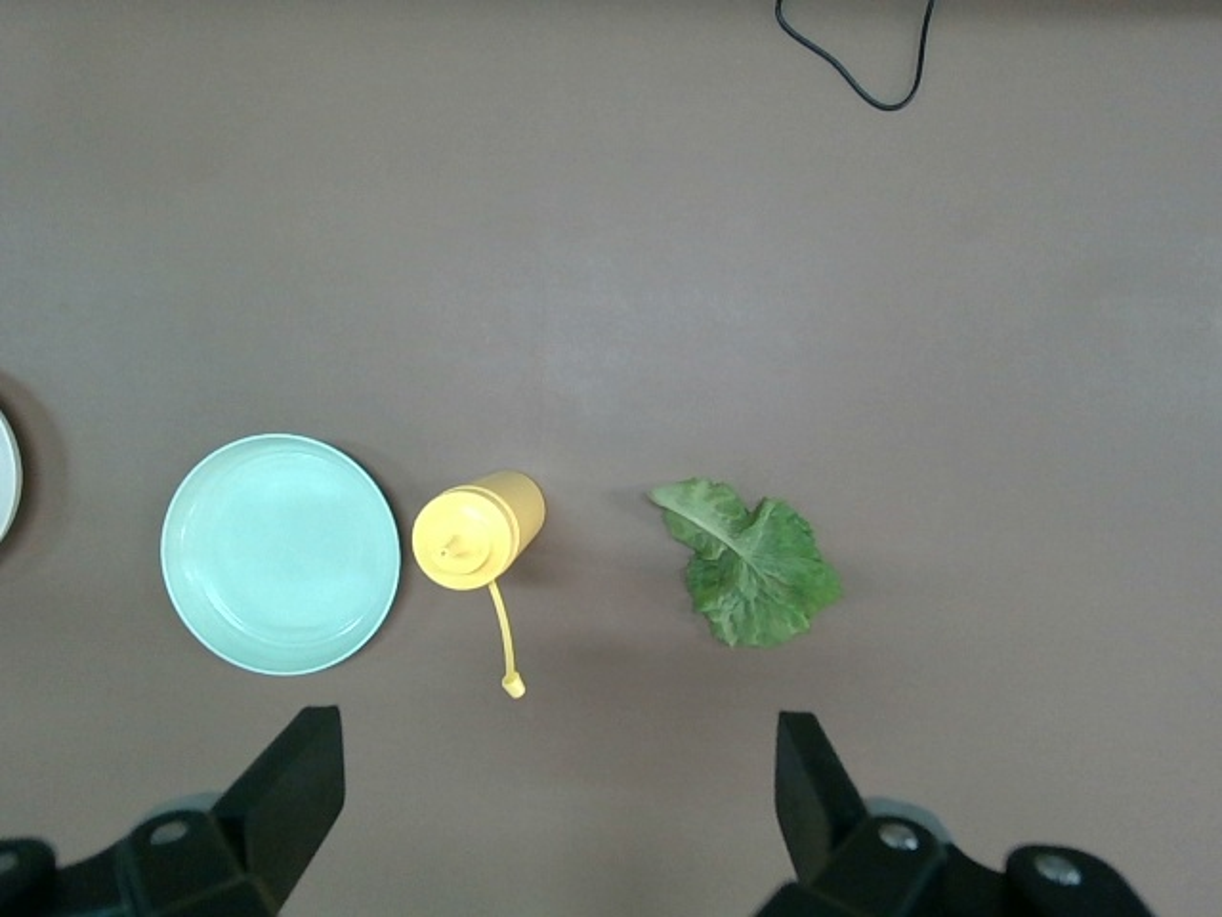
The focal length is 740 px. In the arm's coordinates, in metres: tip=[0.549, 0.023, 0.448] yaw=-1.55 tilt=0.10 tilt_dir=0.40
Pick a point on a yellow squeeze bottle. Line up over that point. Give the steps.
Yellow squeeze bottle: pixel (472, 530)
Where the gripper would land: (618, 521)
Gap right in the image: about -0.084 m
Gap up in the image: about 0.013 m
Image right, in the arm's axes = (cos(yaw), sin(yaw)) = (cos(-1.55), sin(-1.55)) = (0.021, -1.000)
Image up, in the arm's axes = (-sin(yaw), cos(yaw)) = (1.000, 0.021)
Move = gap right * image right + gap up * image up = -0.084 * (0.021, -1.000) + 0.013 * (1.000, 0.021) = (0.011, 0.084) m
New position = tip + move = (0.549, 0.023) + (0.011, 0.084) = (0.560, 0.107) m
Distance to move = sqrt(0.011^2 + 0.084^2) = 0.085 m
Lined up before moving (within 0.02 m)? 0.085 >= 0.02, so no
